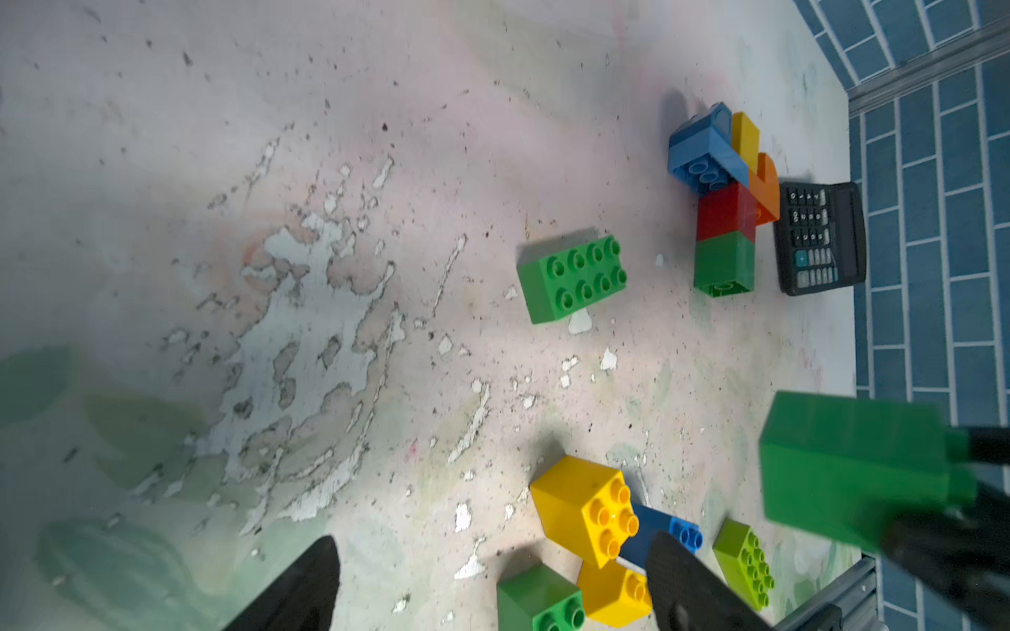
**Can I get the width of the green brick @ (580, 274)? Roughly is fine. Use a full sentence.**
The span of the green brick @ (580, 274) from edge to edge is 3 cm.

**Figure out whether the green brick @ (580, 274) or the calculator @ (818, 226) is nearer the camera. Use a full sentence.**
For the calculator @ (818, 226) versus the green brick @ (580, 274), closer to the camera is the green brick.

